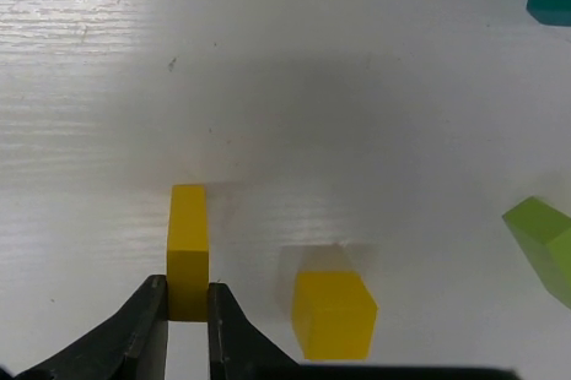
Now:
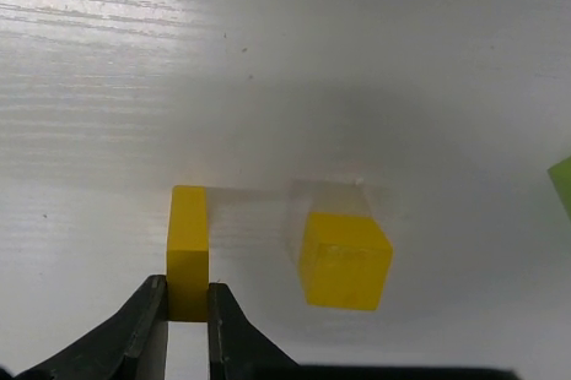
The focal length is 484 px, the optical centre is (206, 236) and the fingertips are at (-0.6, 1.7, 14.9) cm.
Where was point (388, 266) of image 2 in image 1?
[374, 323]
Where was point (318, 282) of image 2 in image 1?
[311, 339]
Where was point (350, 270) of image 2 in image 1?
[340, 327]
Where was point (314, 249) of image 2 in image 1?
[305, 308]
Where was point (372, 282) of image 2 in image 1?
[360, 336]
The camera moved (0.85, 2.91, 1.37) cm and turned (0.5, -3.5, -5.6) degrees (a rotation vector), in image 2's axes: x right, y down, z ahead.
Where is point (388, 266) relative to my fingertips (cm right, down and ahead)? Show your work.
Match in image 1: (374, 323)
Lens distortion: small
With the camera's turn undone = (374, 323) rotated by (-0.5, 3.5, 5.6) degrees = (398, 347)
Parallax in y = 347 - 266 = 81 px
Pixels from centre = 347 - 236 = 111 px
Depth = (focal length * move down - pixels from centre * move ahead) / parallax = (484 * 2.91 - 111 * 1.37) / 81 = (1408.44 - 152.07) / 81 = 1256.37 / 81 = 15.5 cm
Right of the camera = (x - centre x) * depth / focal length = (388 - 206) * 15.5 / 484 = 5.8 cm
Down from the camera = (y - centre y) * depth / focal length = (266 - 236) * 15.5 / 484 = 1.0 cm
From the fingertips = (right, down, depth) - fingertips = (5.8, 1.0, 15.5) - (-0.6, 1.7, 14.9) = (6.4, -0.7, 0.6) cm
Would the fingertips close on that exact spot? no
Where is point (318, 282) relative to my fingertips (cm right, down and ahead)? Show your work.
Match in image 1: (311, 339)
Lens distortion: small
With the camera's turn undone = (311, 339) rotated by (-0.5, 3.5, 5.6) degrees = (332, 356)
Parallax in y = 356 - 282 = 74 px
Pixels from centre = 356 - 236 = 120 px
Depth = (focal length * move down - pixels from centre * move ahead) / parallax = (484 * 2.91 - 120 * 1.37) / 74 = (1408.44 - 164.4) / 74 = 1244.04 / 74 = 16.8 cm
Right of the camera = (x - centre x) * depth / focal length = (318 - 206) * 16.8 / 484 = 3.9 cm
Down from the camera = (y - centre y) * depth / focal length = (282 - 236) * 16.8 / 484 = 1.6 cm
From the fingertips = (right, down, depth) - fingertips = (3.9, 1.6, 16.8) - (-0.6, 1.7, 14.9) = (4.5, -0.1, 1.9) cm
Would the fingertips close on that exact spot? maybe
